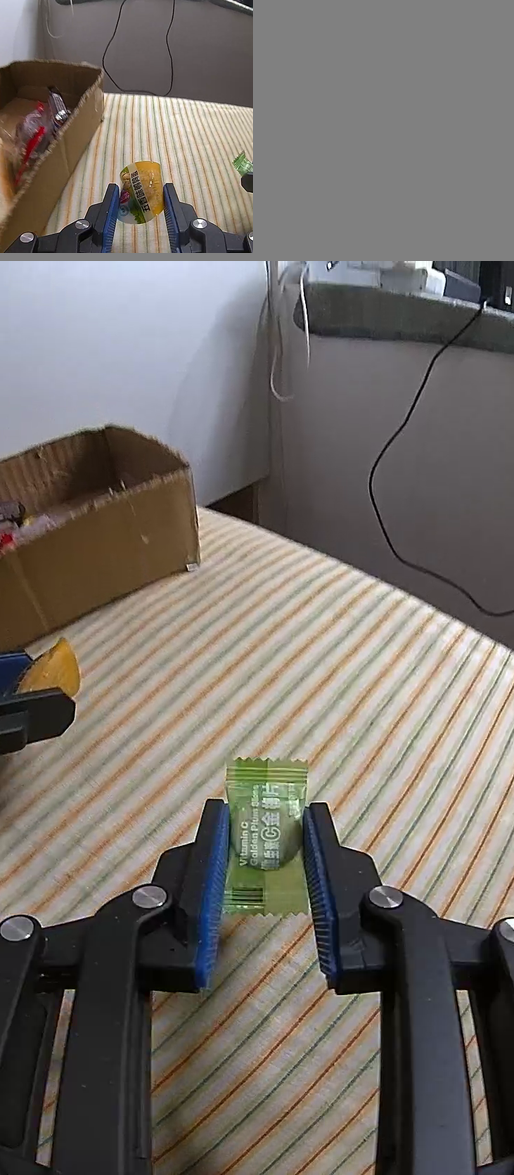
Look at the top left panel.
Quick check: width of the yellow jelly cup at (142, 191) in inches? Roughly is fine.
1 inch

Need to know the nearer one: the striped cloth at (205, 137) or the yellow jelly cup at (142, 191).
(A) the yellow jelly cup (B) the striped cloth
A

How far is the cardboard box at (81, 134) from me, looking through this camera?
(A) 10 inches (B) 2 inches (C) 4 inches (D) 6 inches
D

